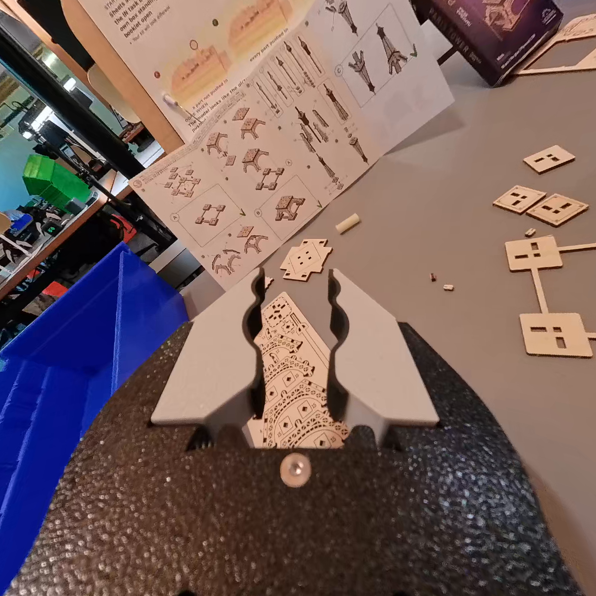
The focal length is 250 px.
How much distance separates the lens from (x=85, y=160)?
7.735 feet

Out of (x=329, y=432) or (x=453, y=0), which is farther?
(x=453, y=0)

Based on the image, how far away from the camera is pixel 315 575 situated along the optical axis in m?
0.038

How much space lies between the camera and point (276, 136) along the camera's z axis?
29.8 centimetres

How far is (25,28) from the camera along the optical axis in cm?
351.1

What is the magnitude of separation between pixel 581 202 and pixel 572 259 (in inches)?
1.79

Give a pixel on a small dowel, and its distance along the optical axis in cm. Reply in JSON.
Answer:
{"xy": [347, 222], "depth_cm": 27.1}

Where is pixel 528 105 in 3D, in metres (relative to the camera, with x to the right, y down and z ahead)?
(0.224, -0.189, 0.245)

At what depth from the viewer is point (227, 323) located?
0.307 feet

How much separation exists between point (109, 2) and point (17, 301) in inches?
74.94

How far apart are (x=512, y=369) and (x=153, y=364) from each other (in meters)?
0.181

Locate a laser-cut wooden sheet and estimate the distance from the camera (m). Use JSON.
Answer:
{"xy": [290, 371], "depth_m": 0.213}

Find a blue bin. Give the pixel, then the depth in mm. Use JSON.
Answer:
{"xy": [63, 354], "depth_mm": 346}

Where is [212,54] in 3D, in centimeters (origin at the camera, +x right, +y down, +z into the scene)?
(-9.9, -28.2, 28.9)

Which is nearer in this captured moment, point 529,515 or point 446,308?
point 529,515

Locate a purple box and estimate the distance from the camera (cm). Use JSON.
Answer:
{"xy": [490, 30], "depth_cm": 26.7}

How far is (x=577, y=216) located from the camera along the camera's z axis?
17.0 centimetres

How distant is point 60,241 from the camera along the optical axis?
1.303 meters

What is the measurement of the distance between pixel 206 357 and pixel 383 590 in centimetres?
6.4

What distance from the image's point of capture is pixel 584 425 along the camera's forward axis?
120 millimetres

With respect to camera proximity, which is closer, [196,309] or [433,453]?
[433,453]

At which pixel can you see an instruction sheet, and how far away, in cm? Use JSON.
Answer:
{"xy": [257, 128], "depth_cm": 29.4}
